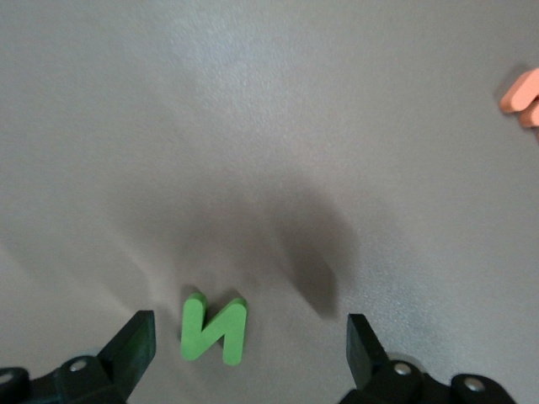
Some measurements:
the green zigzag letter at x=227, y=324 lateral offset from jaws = left: 1.1 cm
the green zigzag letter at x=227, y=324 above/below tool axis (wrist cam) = up: 0.5 cm
